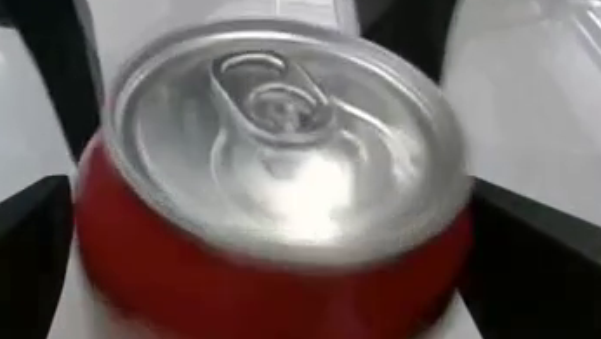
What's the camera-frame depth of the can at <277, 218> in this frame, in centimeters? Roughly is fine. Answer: 7 cm
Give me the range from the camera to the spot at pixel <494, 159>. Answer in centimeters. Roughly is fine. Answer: 28 cm
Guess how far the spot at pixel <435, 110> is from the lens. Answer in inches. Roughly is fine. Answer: 4 in
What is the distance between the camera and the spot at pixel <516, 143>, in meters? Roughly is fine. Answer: 0.30 m
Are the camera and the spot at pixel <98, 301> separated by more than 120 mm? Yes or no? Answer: No
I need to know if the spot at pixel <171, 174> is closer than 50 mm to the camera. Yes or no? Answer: No
